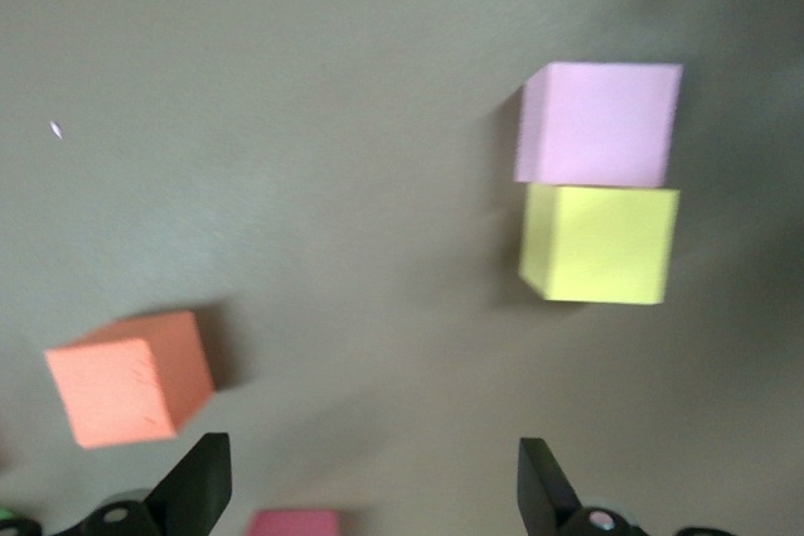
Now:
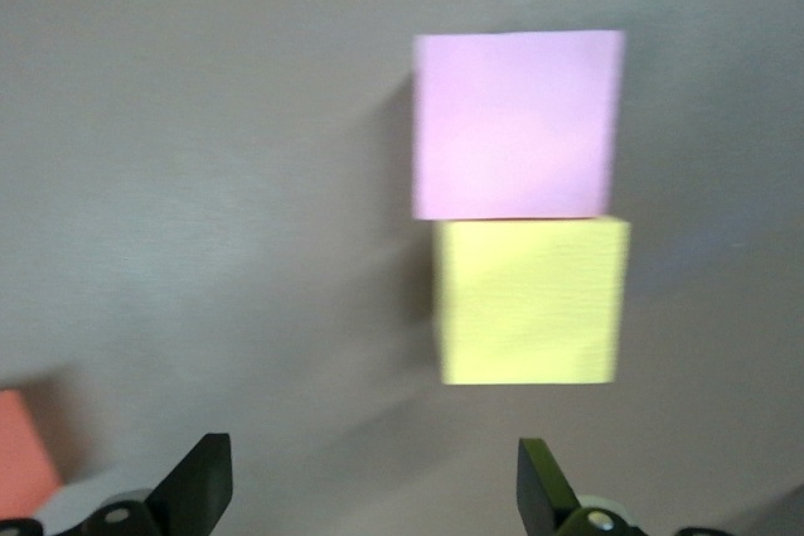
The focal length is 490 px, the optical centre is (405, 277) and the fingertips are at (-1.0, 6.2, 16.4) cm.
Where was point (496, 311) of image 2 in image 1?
[584, 248]
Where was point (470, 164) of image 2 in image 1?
[575, 147]
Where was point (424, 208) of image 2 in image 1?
[542, 175]
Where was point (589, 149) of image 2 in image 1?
[653, 142]
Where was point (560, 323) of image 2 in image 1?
[626, 259]
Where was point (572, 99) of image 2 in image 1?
[646, 108]
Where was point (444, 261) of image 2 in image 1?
[553, 213]
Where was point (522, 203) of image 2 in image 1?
[607, 175]
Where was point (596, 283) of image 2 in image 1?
[653, 232]
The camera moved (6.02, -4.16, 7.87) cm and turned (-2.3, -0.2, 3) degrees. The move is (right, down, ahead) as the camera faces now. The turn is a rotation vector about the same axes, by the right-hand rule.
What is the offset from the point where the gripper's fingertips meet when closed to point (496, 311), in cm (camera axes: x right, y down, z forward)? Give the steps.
In image 1: (584, 248)
Lens distortion: small
Corrected for the turn = (584, 248) rotated by (2.3, 0.2, -3) degrees = (584, 219)
Parallax in y = 219 - 311 = -92 px
Pixels from centre = 219 - 277 = -58 px
Depth = (focal length * move down - pixels from centre * move ahead) / parallax = (490 * (-4.16) - (-58) * 7.87) / (-92) = (-2038.4 - (-456.46)) / (-92) = -1581.94 / (-92) = 17.2 cm
Right of the camera = (x - centre x) * depth / focal length = (496 - 405) * 17.2 / 490 = 3.2 cm
Down from the camera = (y - centre y) * depth / focal length = (311 - 277) * 17.2 / 490 = 1.2 cm
From the fingertips = (right, down, depth) - fingertips = (3.2, 1.2, 17.2) - (-1.0, 6.2, 16.4) = (4.2, -5.0, 0.8) cm
Between the fingers? no
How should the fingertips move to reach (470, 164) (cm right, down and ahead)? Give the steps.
In image 1: (575, 147)
Lens distortion: small
Corrected for the turn = (575, 147) rotated by (2.3, 0.2, -3) degrees = (571, 117)
Parallax in x = 571 - 470 = 101 px
Pixels from centre = 571 - 405 = 166 px
Depth = (focal length * move right - pixels from centre * move ahead) / parallax = (490 * 6.02 - 166 * 7.87) / 101 = (2949.8 - 1306.42) / 101 = 1643.38 / 101 = 16.3 cm
Right of the camera = (x - centre x) * depth / focal length = (470 - 405) * 16.3 / 490 = 2.2 cm
Down from the camera = (y - centre y) * depth / focal length = (164 - 277) * 16.3 / 490 = -3.8 cm
From the fingertips = (right, down, depth) - fingertips = (2.2, -3.8, 16.3) - (-1.0, 6.2, 16.4) = (3.2, -10.0, -0.1) cm
Between the fingers? no
